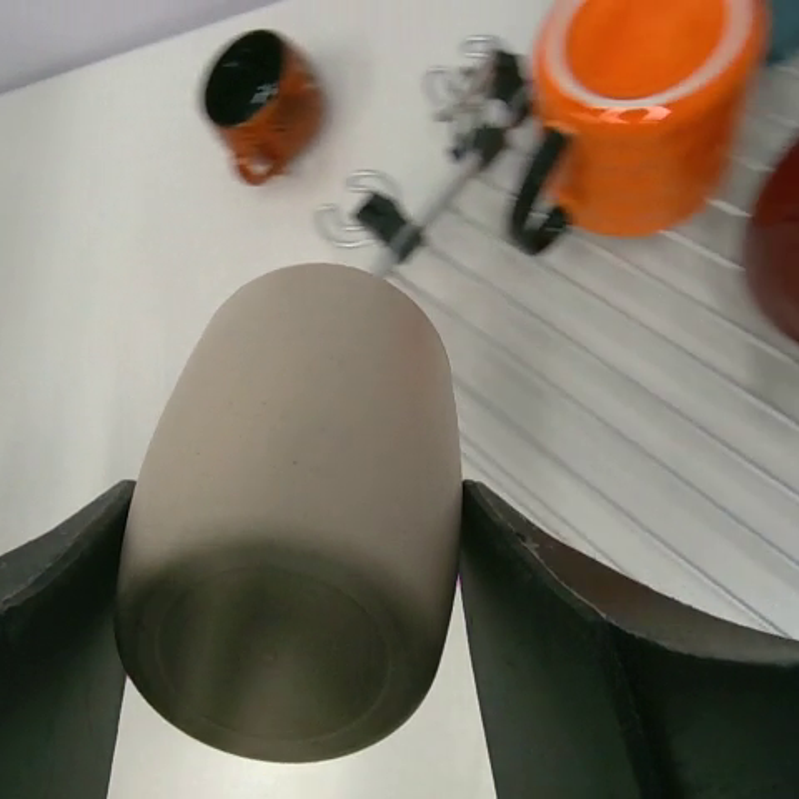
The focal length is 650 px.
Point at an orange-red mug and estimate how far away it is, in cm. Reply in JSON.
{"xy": [258, 82], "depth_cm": 46.9}
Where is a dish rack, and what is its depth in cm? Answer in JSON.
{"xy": [636, 406], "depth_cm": 33.7}
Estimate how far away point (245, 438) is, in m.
0.109
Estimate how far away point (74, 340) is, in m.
0.536
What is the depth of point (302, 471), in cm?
10.3
